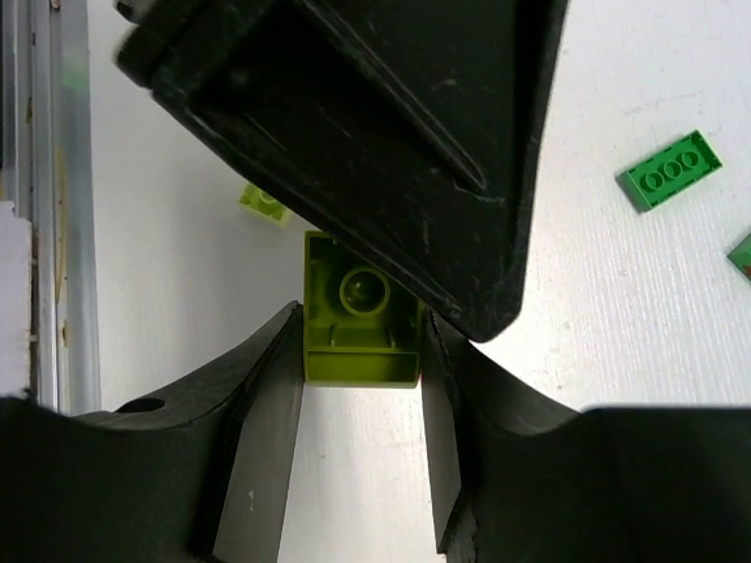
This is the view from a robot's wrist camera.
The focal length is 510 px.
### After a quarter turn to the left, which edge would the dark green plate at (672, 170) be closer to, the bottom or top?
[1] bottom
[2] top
[2] top

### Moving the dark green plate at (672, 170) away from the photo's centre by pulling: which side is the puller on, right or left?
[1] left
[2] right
[2] right

